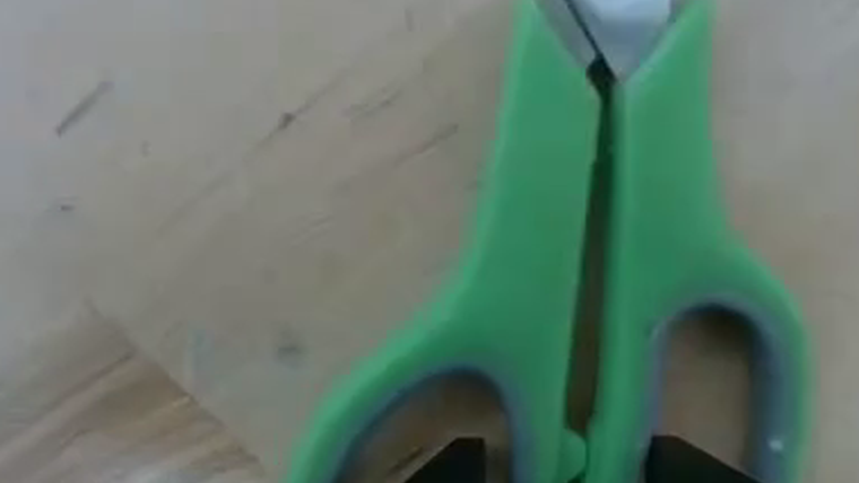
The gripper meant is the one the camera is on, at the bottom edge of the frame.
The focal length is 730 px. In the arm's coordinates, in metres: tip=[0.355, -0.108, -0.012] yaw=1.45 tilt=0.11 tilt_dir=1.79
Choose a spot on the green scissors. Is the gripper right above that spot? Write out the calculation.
Green scissors: pixel (491, 330)
Spot straight below the gripper: (569, 463)
Offset right in the image ~ -0.012 m
Offset up in the image ~ 0.024 m
Image right, in the arm's axes = (cos(yaw), sin(yaw)) = (cos(1.45), sin(1.45)) = (0.121, 0.993)
Image up, in the arm's axes = (-sin(yaw), cos(yaw)) = (-0.993, 0.121)
Move = offset right * image right + offset up * image up = -0.012 * (0.121, 0.993) + 0.024 * (-0.993, 0.121) = (-0.025, -0.009) m
Target = tip + move = (0.355, -0.108) + (-0.025, -0.009) = (0.330, -0.117) m
Distance to move = sqrt((-0.025)**2 + (-0.009)**2) = 0.027 m
Lined up (within 0.02 m)? 0.027 >= 0.02, so no
